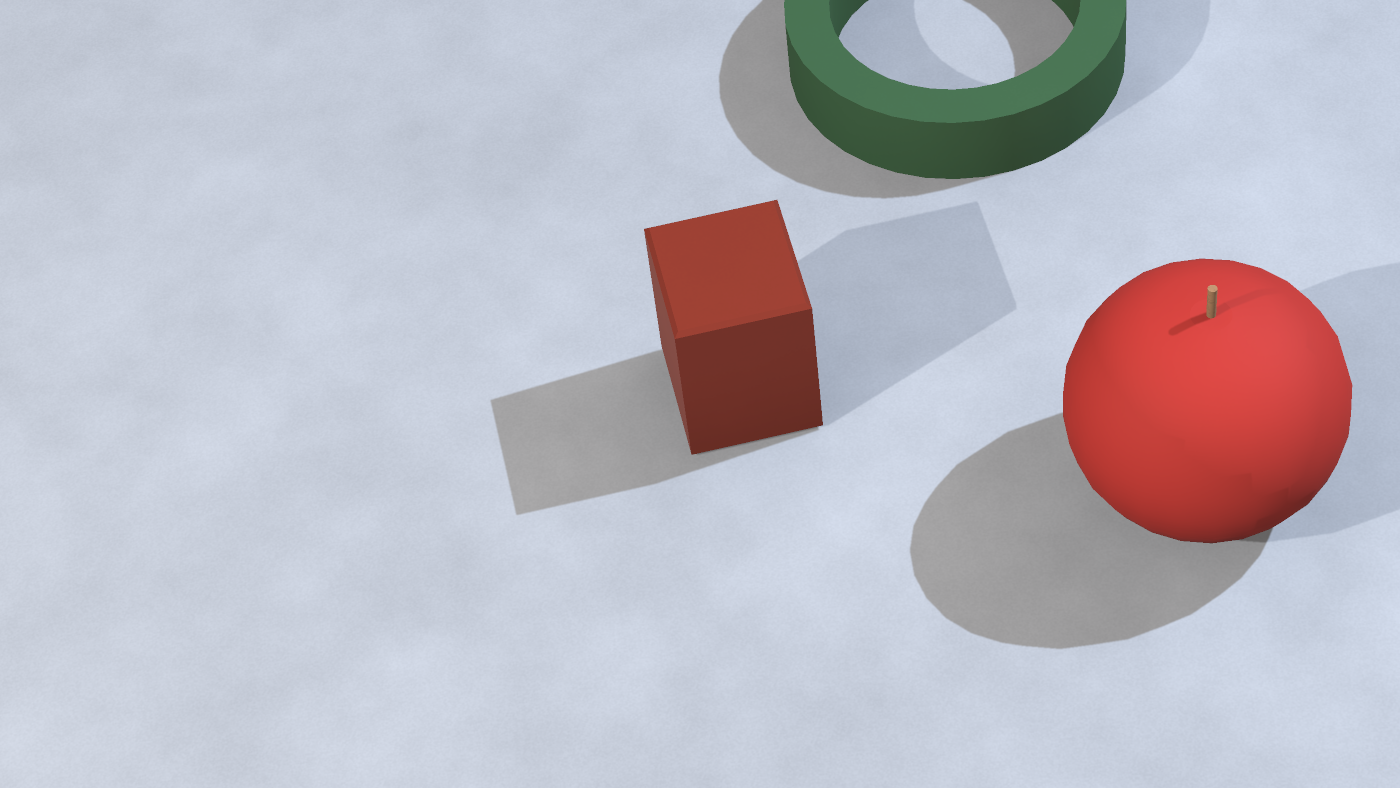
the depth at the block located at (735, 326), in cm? 85.3 centimetres
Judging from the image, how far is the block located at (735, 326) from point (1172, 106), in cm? 18.5 centimetres
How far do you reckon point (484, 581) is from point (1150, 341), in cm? 19.4 centimetres
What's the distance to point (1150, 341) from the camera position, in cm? 81.6 centimetres
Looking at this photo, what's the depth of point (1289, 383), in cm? 81.0 centimetres
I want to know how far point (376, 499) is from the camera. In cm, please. 89.1 centimetres
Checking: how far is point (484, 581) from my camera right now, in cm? 87.0 centimetres
